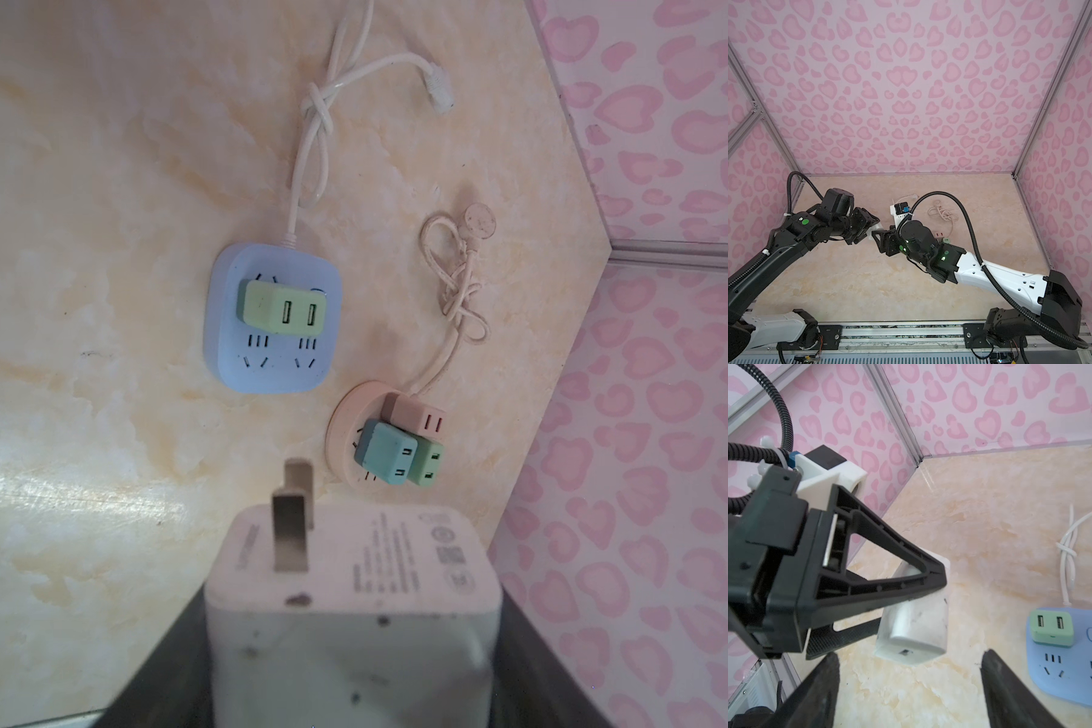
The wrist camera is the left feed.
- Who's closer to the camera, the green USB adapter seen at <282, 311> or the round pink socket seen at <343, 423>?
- The green USB adapter.
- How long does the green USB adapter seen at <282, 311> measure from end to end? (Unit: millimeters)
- Approximately 53 millimeters.
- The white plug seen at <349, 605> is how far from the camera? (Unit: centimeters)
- Approximately 7 centimeters.
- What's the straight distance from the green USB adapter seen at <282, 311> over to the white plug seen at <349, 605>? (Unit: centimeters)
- Approximately 18 centimeters.
